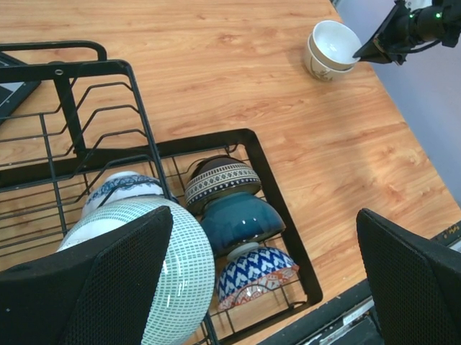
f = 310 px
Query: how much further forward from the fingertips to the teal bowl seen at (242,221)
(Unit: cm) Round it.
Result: 12
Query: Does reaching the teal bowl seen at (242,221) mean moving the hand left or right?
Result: left
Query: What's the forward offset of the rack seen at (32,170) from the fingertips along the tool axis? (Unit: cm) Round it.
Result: 17
